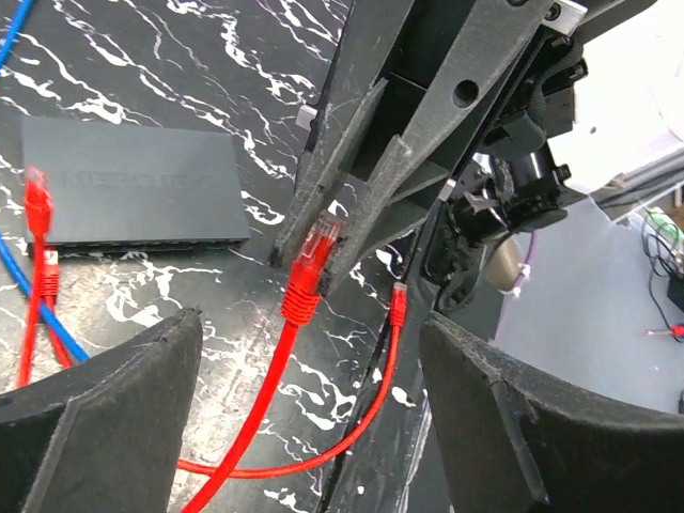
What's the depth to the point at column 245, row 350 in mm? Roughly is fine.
365
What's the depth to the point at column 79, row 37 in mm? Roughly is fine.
385
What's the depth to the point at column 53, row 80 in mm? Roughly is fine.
360
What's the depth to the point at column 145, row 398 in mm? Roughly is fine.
97
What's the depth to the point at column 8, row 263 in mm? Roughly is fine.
292
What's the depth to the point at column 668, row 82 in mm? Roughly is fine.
351
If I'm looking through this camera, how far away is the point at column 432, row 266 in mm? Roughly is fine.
499
